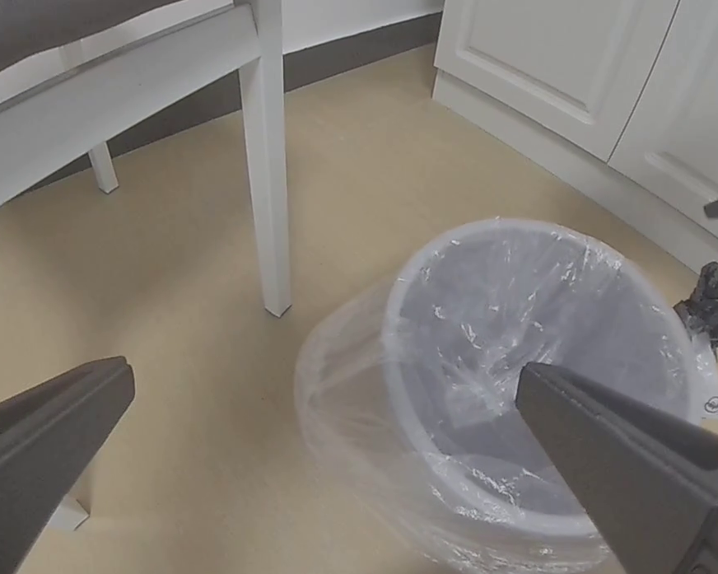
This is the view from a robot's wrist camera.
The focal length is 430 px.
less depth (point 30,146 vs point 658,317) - Point 30,146.
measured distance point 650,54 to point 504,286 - 45.8 centimetres.
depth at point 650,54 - 48.6 centimetres.
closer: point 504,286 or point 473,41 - Point 504,286.
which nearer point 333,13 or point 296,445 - Point 296,445.
